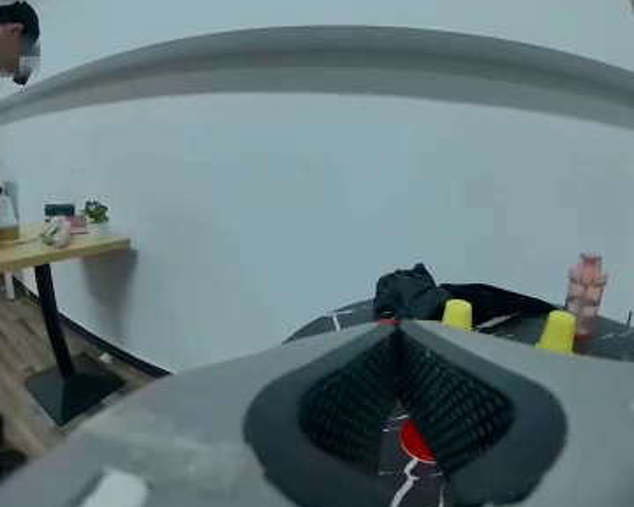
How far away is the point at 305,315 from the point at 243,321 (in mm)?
257

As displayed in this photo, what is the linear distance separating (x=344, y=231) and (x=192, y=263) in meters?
0.632

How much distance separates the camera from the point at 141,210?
1.121 meters

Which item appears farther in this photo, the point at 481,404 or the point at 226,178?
the point at 226,178

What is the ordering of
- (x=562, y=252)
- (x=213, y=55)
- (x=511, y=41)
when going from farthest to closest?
(x=213, y=55), (x=562, y=252), (x=511, y=41)

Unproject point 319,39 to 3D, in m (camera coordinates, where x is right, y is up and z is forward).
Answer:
(-0.027, 0.665, 0.675)

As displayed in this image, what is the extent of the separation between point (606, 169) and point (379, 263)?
0.905 meters

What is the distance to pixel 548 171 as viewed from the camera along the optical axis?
630mm

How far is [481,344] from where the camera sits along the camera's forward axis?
0.298 feet

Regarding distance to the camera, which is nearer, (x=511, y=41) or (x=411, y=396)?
(x=411, y=396)

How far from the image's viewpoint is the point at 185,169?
100.8cm

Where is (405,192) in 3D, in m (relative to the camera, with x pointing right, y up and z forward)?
(0.278, 0.187, 0.789)

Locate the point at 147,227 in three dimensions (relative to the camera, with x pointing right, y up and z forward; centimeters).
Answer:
(-74.5, 8.0, 112.9)

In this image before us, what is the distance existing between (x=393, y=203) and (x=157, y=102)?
3.540 ft

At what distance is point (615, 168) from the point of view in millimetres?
537

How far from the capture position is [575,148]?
577 mm

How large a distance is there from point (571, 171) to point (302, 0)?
42.06 inches

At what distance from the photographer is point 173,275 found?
3.717 feet

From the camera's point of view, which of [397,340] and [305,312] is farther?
[305,312]

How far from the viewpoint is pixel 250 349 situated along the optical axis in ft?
3.600

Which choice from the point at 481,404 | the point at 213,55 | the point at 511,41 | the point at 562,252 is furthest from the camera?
the point at 213,55

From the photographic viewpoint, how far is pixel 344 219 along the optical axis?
867 mm

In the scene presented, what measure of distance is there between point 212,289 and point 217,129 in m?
0.611
